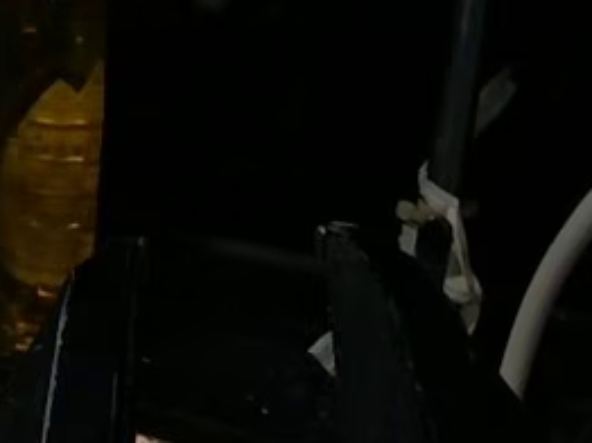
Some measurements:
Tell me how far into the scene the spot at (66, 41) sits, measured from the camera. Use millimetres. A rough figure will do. about 432 mm
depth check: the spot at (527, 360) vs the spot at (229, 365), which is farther the spot at (229, 365)
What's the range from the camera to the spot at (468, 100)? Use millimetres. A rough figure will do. about 402 mm
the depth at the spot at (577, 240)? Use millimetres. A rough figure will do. about 344 mm
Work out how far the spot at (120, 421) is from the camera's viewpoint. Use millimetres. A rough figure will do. about 76 mm
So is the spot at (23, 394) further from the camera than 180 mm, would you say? no
